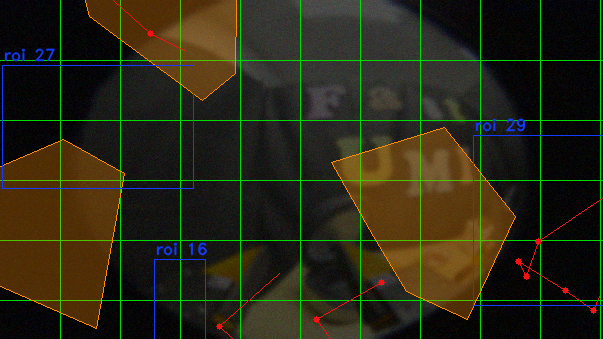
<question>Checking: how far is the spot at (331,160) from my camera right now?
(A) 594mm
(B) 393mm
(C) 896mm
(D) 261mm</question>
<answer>C</answer>
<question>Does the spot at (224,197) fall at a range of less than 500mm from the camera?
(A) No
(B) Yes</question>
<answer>A</answer>
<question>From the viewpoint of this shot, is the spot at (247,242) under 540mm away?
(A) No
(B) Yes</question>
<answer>A</answer>
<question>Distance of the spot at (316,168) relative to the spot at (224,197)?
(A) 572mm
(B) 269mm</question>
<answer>A</answer>
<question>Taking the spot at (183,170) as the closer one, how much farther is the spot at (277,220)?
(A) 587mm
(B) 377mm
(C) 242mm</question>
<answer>B</answer>
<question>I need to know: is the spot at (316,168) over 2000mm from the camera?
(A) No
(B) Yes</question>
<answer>A</answer>
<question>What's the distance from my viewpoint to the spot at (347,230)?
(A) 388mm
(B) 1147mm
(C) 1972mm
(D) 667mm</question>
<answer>A</answer>
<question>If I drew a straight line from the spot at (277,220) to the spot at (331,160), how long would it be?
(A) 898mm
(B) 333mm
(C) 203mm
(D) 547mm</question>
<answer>D</answer>
